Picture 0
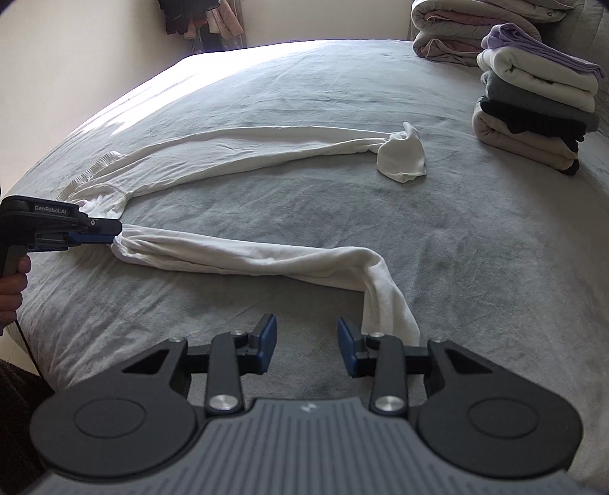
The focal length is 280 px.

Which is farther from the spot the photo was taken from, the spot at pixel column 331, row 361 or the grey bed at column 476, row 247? Looks like the grey bed at column 476, row 247.
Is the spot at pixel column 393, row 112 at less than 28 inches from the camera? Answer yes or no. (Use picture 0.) yes
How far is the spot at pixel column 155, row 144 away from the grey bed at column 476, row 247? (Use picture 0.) Approximately 22 inches.
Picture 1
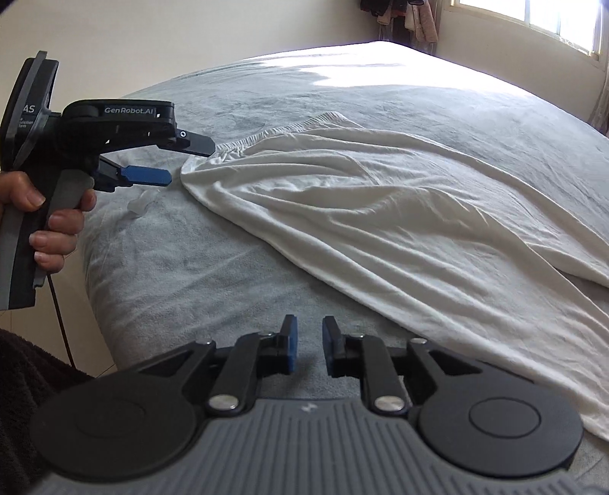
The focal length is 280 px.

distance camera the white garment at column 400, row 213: I'd say 9 inches.
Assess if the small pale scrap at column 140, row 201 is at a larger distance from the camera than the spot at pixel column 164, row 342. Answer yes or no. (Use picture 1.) yes
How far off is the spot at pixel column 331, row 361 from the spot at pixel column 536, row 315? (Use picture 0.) It comes to 7 inches.
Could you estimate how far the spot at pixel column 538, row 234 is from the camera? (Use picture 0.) About 9 inches from the camera.
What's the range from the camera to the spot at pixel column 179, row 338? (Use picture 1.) The camera is 7 inches from the spot at pixel column 179, row 338.
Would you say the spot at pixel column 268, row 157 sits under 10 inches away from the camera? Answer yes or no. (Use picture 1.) no
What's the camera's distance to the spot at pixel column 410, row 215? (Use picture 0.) About 10 inches.
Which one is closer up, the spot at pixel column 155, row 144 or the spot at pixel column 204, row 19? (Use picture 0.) It's the spot at pixel column 155, row 144.
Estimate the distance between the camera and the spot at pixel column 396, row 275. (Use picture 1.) It's 8 inches away.
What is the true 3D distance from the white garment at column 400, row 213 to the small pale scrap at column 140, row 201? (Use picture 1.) The distance is about 11 inches.
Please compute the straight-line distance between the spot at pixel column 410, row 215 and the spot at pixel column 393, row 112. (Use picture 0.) Roughly 11 inches in a straight line.
